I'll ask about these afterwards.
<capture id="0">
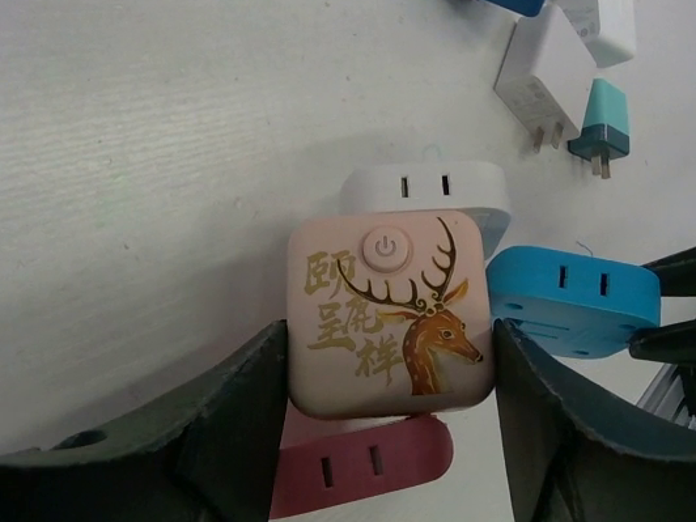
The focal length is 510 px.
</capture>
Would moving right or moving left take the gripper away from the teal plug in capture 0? Left.
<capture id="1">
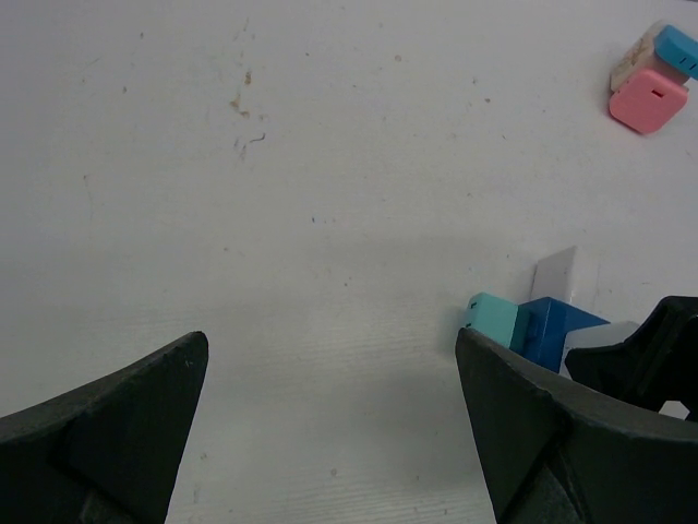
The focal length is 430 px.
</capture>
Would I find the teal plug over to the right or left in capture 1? Right.
